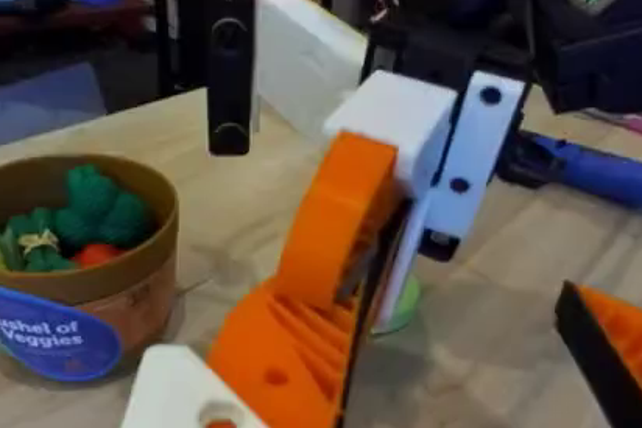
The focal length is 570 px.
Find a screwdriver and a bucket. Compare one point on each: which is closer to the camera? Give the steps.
Screwdriver: pixel (616, 175), depth ≈ 59.7 cm
Bucket: pixel (72, 321), depth ≈ 31.3 cm
Depths: 31.3 < 59.7
Answer: bucket
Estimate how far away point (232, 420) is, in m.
0.107
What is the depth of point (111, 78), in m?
3.069
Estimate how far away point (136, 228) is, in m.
0.375
